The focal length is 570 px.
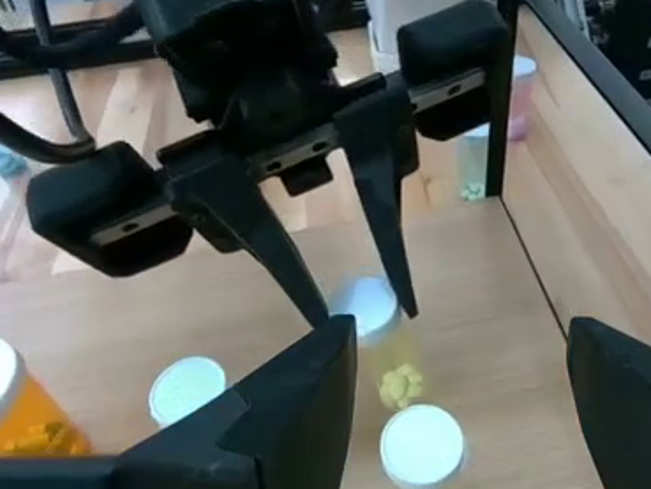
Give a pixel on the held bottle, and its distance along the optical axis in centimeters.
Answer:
[369, 299], 20.4 centimeters

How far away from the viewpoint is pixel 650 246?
0.529 ft

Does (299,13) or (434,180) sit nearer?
(299,13)

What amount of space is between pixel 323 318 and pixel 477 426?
9.2 cm

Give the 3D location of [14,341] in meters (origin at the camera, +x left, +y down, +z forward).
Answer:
(0.157, 0.050, 0.319)

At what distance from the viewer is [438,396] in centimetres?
25.2

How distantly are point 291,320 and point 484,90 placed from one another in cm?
14.7

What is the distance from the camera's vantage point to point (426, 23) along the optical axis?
213 mm

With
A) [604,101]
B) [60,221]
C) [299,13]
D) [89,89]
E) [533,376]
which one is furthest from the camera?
[89,89]

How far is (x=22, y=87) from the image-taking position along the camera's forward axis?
0.62 m

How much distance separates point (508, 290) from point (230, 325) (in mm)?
144

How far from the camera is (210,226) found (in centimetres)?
22.7

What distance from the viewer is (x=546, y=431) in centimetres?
23.2

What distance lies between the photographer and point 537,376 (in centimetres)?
25.0

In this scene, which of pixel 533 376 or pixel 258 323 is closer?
pixel 533 376

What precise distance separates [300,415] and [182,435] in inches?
0.53

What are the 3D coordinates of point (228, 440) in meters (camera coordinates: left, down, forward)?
(0.010, 0.021, 0.063)

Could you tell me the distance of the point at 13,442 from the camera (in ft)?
0.74
